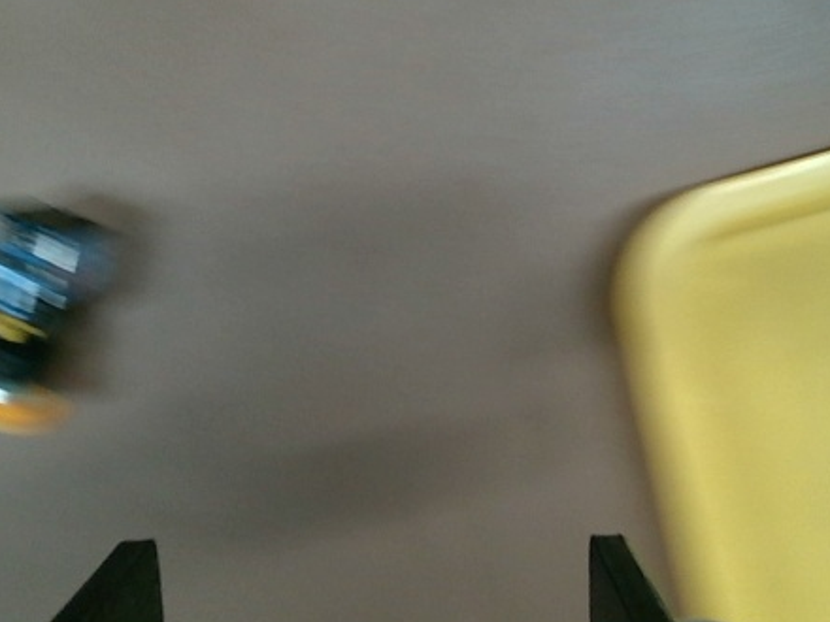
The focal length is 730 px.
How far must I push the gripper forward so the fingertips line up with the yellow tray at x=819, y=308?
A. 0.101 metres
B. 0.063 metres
A.
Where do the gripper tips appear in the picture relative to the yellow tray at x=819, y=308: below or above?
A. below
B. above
A.
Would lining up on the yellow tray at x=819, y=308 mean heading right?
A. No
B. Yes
B.
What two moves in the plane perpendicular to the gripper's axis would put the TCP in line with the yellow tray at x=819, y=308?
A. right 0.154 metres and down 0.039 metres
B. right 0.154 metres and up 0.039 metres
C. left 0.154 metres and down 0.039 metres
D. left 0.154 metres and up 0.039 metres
B.
